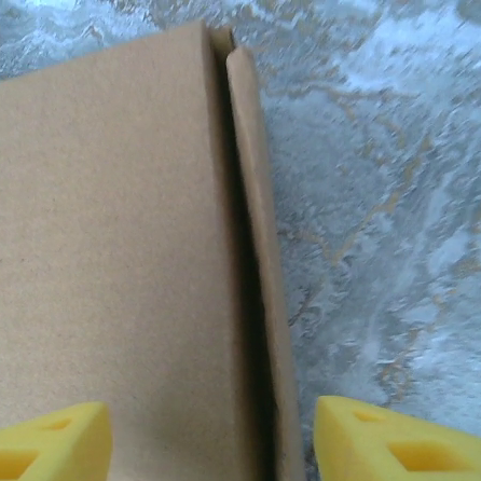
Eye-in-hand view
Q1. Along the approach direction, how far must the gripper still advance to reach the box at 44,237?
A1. 2.0 inches forward.

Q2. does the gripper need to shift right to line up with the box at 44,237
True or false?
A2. False.

